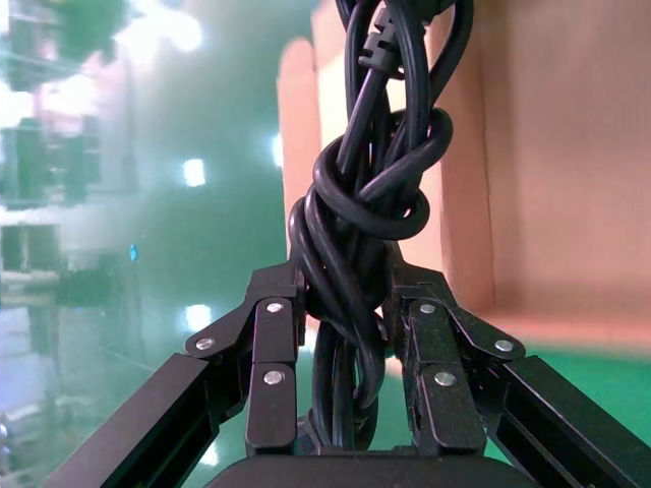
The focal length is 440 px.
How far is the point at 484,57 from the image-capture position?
32.5 cm

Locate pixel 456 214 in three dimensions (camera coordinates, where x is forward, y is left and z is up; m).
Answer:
(0.316, -0.092, 0.021)

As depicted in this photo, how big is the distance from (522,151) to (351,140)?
217 millimetres

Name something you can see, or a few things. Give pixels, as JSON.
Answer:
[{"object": "power cord", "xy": [360, 203]}]

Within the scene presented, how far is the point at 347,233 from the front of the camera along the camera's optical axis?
14.2 centimetres

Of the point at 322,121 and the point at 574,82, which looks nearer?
the point at 574,82

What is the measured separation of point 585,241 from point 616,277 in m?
0.028

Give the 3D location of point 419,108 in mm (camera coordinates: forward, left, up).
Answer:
(129, -27, 39)

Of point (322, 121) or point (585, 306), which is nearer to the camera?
point (585, 306)

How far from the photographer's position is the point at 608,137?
0.891 ft

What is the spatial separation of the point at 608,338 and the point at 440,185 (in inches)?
5.53

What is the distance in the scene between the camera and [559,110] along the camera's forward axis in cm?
29.0

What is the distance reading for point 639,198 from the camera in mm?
263

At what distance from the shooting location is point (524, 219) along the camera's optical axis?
12.24 inches

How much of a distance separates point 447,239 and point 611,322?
0.371 feet

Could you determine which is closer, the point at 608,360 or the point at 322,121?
the point at 608,360

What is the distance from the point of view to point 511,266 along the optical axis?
321 mm

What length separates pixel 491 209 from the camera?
0.329 m
